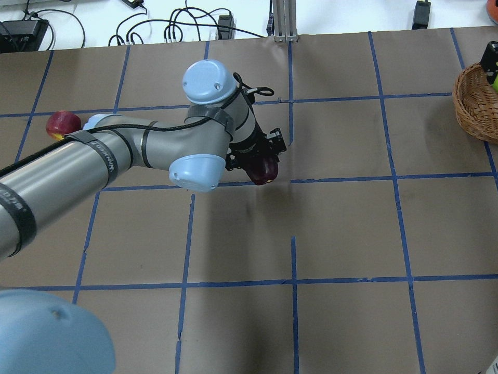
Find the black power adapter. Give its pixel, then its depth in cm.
(223, 33), 116.9 cm
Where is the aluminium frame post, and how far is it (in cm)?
(285, 14), 98.1 cm
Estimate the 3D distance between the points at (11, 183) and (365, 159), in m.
0.72
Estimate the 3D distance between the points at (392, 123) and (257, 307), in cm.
56.2
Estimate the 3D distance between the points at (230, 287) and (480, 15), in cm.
114.3
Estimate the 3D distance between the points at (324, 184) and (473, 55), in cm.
57.5
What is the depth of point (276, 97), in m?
0.99
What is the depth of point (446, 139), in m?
0.91
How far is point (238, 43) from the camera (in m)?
1.09
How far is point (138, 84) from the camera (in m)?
1.04
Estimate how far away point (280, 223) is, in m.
0.84
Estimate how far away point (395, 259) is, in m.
0.80
